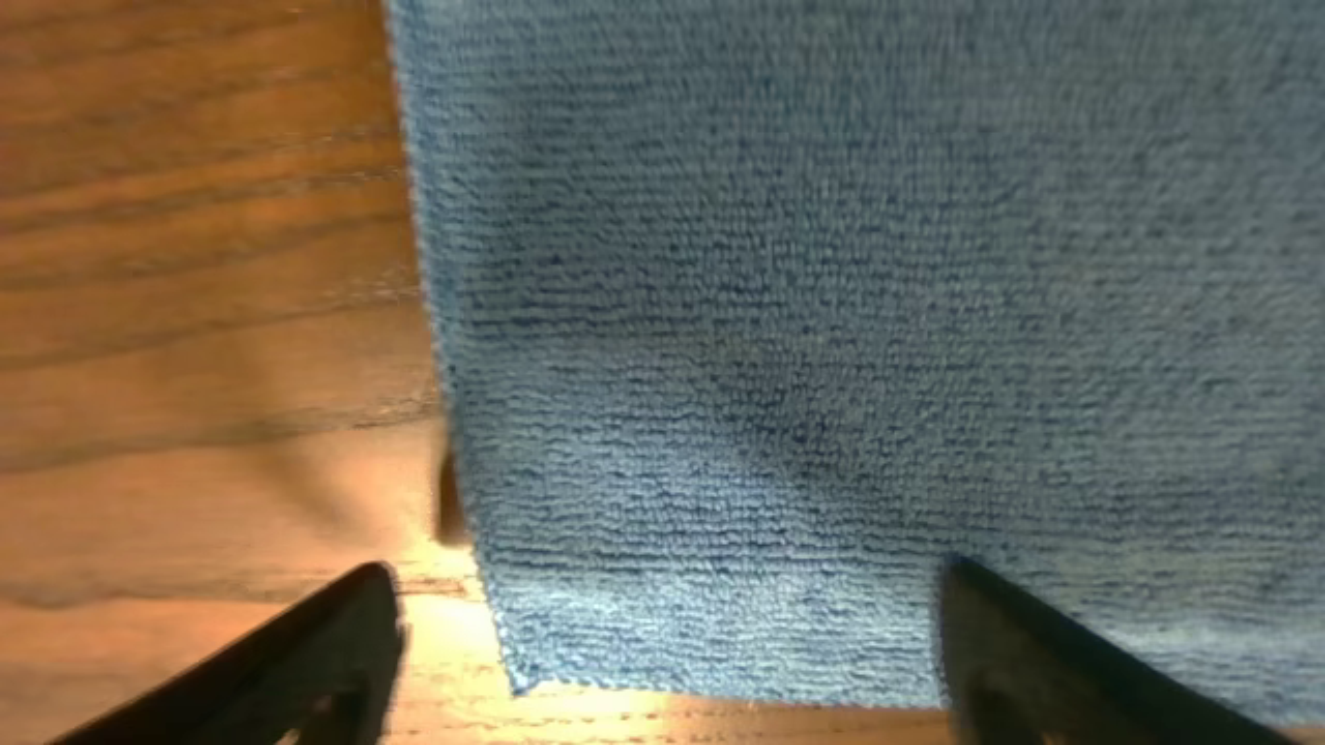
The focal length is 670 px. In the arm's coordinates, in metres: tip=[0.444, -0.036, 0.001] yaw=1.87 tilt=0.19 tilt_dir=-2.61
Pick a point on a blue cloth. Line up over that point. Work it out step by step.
Blue cloth: pixel (876, 251)
Spot straight below the gripper: (658, 581)
Gap right in the image ≈ 0.028 m
Gap up in the image ≈ 0.051 m
Image right, in the arm's axes = (cos(yaw), sin(yaw)) = (cos(1.87), sin(1.87)) = (-0.295, 0.956)
Image up, in the arm's axes = (-sin(yaw), cos(yaw)) = (-0.956, -0.295)
Move = gap right · image right + gap up · image up = 0.028 · (-0.295, 0.956) + 0.051 · (-0.956, -0.295) = (-0.057, 0.012) m
Target = tip + move = (0.444, -0.036) + (-0.057, 0.012) = (0.387, -0.024) m
Length of the move = √((-0.057)² + 0.012²) = 0.058 m
Already lined up (within 0.02 m)? 0.058 ≥ 0.02, so no
